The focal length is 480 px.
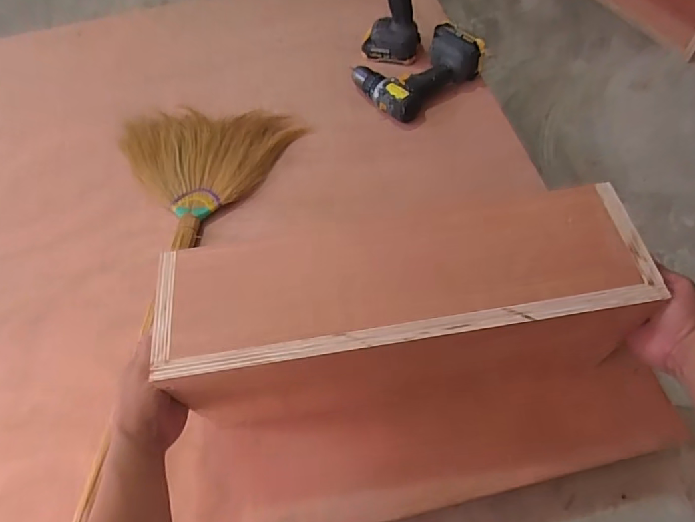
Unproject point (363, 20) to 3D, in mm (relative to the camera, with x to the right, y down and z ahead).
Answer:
(37, -551, 1099)

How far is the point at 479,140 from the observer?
0.863 metres

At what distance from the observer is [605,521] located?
0.638m

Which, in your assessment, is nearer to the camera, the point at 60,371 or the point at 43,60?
the point at 60,371

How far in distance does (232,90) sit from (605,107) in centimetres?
79.1

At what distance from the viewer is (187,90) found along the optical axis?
1.034 metres

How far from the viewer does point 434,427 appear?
2.010 ft

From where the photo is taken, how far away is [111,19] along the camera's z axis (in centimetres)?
120.1

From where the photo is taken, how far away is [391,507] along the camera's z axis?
592 mm

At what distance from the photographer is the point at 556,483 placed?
0.667 meters

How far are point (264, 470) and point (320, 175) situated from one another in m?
0.499

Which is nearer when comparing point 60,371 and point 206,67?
point 60,371

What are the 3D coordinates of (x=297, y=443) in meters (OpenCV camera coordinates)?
(-0.065, 0.238, 0.623)

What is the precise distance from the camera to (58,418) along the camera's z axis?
68.5 centimetres

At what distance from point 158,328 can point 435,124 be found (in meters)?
0.640

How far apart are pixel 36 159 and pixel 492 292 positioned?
2.950 ft

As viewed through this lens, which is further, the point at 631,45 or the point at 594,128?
the point at 631,45

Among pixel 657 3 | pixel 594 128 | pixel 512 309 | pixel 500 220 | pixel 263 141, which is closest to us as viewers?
pixel 512 309

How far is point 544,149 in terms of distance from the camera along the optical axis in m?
0.980

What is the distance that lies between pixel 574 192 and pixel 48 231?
2.783ft

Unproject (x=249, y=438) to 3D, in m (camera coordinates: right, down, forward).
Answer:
(-0.130, 0.236, 0.638)

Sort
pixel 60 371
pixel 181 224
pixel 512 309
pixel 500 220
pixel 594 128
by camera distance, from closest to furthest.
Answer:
pixel 512 309 → pixel 500 220 → pixel 60 371 → pixel 181 224 → pixel 594 128

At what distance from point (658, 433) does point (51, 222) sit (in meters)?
0.999
